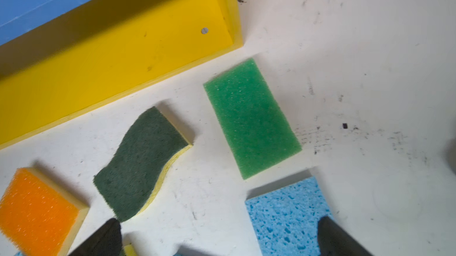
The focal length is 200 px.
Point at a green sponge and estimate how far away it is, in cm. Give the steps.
Location: (262, 139)
Edges: (225, 73), (273, 165)
Apparent size = sqrt((273 - 225)^2 + (165 - 73)^2) = 104 px
Actual size ≈ 11.2 cm
Distance from the camera = focal length * actual size / apparent size = 200 * 11.2 / 104 = 21.5 cm
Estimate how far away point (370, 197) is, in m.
0.193
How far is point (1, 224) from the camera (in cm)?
25.0
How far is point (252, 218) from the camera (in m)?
0.198
